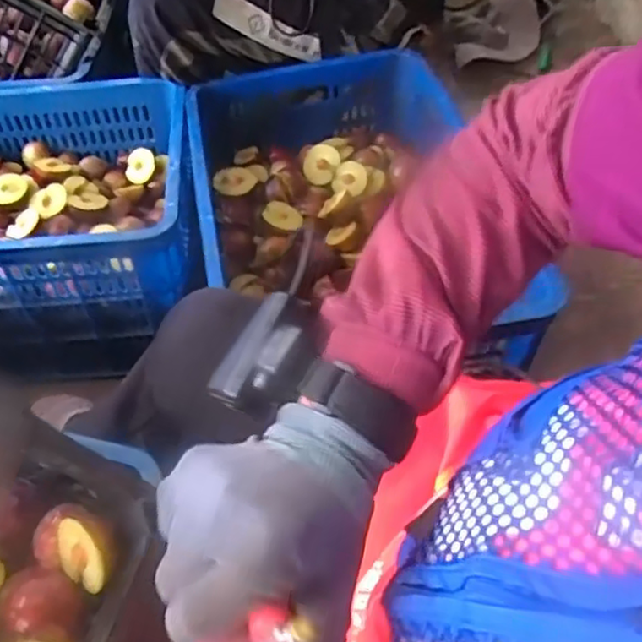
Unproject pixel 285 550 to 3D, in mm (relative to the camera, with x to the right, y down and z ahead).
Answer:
(-16, 97, 284)

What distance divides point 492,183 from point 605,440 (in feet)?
0.497

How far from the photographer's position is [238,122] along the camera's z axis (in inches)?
42.77

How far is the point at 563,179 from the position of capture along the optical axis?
0.332 m

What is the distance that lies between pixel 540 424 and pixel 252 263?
2.261ft

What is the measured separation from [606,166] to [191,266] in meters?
0.647

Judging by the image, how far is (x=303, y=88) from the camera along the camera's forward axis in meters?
1.069

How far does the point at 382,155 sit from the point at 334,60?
6.71 inches

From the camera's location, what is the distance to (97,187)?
100.2cm

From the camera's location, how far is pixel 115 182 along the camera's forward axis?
1.045 m

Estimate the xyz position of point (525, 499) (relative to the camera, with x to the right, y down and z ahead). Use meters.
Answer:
(0.077, 0.068, 0.270)

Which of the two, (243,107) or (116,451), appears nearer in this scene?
(116,451)

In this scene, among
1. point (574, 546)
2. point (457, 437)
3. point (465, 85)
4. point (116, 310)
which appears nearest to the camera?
point (574, 546)

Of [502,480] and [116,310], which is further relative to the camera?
[116,310]

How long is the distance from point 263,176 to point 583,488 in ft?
2.724

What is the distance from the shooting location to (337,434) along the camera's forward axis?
1.071 feet

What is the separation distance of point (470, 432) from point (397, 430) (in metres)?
0.167

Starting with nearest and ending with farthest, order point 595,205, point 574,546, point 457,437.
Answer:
1. point 574,546
2. point 595,205
3. point 457,437

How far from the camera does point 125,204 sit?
3.234ft

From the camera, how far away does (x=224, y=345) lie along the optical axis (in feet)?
1.634

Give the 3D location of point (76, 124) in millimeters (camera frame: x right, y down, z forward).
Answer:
(-413, -333, 1033)

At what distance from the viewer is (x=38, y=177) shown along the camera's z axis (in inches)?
38.39

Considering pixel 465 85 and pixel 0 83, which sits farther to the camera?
pixel 465 85
